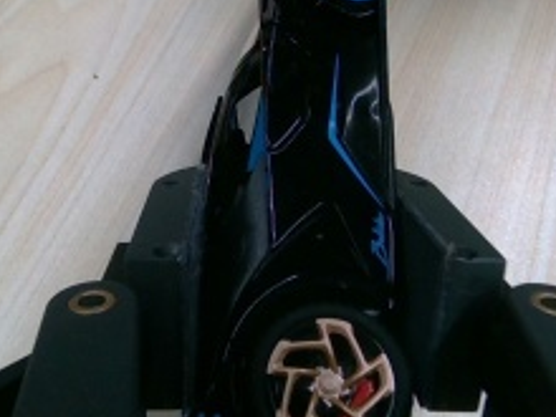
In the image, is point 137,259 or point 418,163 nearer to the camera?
point 137,259

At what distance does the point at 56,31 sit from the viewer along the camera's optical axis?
6.95 inches

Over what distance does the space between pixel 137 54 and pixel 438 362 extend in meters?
0.136

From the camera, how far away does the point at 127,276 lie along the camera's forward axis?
0.242 feet

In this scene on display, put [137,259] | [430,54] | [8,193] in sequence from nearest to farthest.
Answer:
[137,259], [8,193], [430,54]

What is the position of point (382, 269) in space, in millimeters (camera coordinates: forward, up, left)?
(84, -9, -15)

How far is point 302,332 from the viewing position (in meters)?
0.077

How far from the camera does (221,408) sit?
0.080 metres

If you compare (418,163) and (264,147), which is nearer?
(264,147)

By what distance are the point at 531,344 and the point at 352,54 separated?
0.161 feet

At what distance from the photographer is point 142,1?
0.182 metres

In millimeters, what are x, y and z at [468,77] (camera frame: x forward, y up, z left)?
(173, 41, -59)

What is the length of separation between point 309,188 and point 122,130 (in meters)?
0.096

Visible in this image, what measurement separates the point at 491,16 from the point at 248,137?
126 mm

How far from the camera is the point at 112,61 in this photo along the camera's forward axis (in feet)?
0.565

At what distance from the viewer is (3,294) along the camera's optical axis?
0.144m

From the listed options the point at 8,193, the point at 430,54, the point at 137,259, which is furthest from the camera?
the point at 430,54

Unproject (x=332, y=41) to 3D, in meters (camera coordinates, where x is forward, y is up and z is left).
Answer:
(0.088, 0.027, -0.009)

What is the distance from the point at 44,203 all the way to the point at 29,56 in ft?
0.177

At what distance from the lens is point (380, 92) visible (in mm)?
88

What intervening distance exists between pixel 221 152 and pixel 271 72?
0.064ft

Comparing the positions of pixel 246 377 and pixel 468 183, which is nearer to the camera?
pixel 246 377

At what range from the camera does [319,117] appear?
0.285 feet
